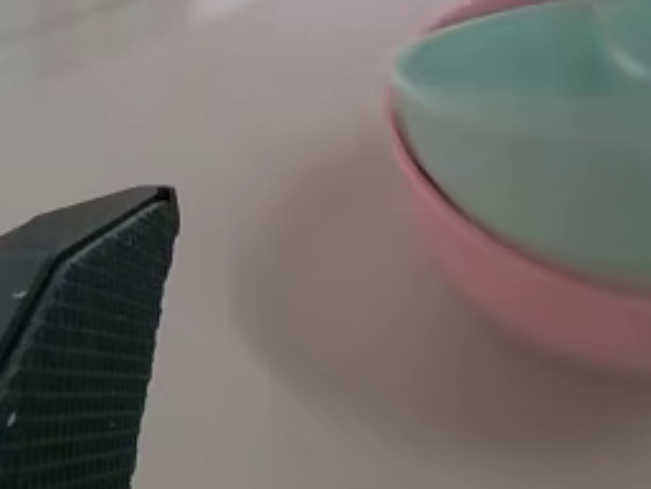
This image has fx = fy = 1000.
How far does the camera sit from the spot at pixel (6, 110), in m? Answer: 0.335 m
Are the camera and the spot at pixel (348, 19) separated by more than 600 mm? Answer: nope
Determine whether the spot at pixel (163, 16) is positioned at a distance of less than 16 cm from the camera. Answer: nope
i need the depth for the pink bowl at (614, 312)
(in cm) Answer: 20.6 cm
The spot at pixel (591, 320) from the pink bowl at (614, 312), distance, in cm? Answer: 0.7 cm
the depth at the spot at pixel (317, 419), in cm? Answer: 24.1 cm
